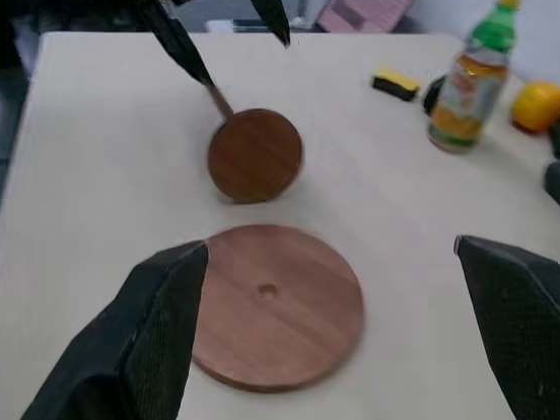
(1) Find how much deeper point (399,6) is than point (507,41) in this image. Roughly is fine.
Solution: 63 centimetres
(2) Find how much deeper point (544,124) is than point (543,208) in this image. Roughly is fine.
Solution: 12 centimetres
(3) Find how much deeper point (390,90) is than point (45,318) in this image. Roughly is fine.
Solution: 34 centimetres
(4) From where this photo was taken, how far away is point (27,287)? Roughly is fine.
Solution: 28 centimetres
